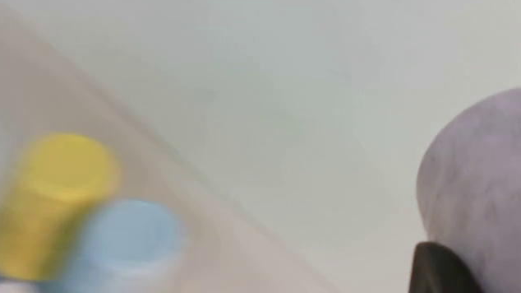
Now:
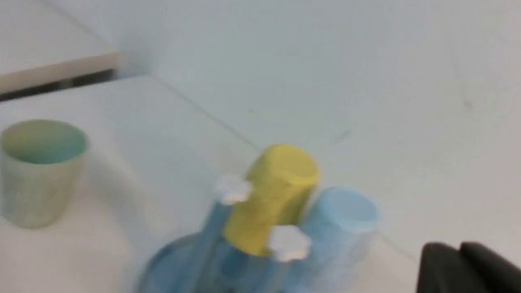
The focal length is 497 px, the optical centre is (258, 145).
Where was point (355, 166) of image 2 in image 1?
[200, 135]
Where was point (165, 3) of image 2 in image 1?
out of view
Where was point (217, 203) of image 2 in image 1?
out of view
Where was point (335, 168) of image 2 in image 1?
[179, 134]
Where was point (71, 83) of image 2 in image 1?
out of view
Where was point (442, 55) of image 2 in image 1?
[297, 13]
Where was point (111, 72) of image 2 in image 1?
out of view
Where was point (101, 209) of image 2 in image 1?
out of view
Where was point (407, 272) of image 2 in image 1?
[243, 266]
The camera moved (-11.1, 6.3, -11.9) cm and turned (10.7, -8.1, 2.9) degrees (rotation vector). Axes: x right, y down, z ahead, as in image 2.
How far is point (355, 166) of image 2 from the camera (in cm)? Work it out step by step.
Same point in image 1: (200, 135)
Lens distortion: small
With the camera's turn undone = (200, 135) rotated by (-10.7, 8.1, -2.9) degrees = (272, 230)
Shift in x = 272 - 355 = -83 px
Pixels from centre = 272 - 258 = 14 px
Depth = (focal length * move right - pixels from centre * move ahead) / shift = (497 * (-11.1) - 14 * (-11.9)) / (-83) = (-5516.7 - (-166.6)) / (-83) = -5350.1 / (-83) = 64.5 cm
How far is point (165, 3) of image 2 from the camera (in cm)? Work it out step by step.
Same point in image 1: out of view, so can't triangulate
Depth by eye ≈ 77.7 cm
